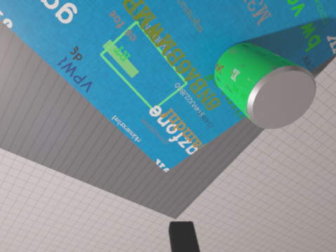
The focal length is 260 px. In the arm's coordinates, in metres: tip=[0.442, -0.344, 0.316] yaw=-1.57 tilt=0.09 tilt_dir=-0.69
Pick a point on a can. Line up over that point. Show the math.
Can: pixel (264, 85)
Going straight down, the gripper lands at: (99, 51)
Error right in the image ≈ 0.170 m
Error up in the image ≈ -0.005 m
Image right, in the arm's axes = (cos(yaw), sin(yaw)) = (cos(-1.57), sin(-1.57)) = (0.001, -1.000)
Image up, in the arm's axes = (-sin(yaw), cos(yaw)) = (1.000, 0.001)
Move = error right × image right + error up × image up = 0.170 × (0.001, -1.000) + (-0.005) × (1.000, 0.001) = (-0.005, -0.170) m
New position = tip + move = (0.442, -0.344) + (-0.005, -0.170) = (0.437, -0.514) m
Distance to move = √((-0.005)² + (-0.170)²) = 0.170 m
Lined up to begin with (within 0.02 m)? 0.170 ≥ 0.02, so no
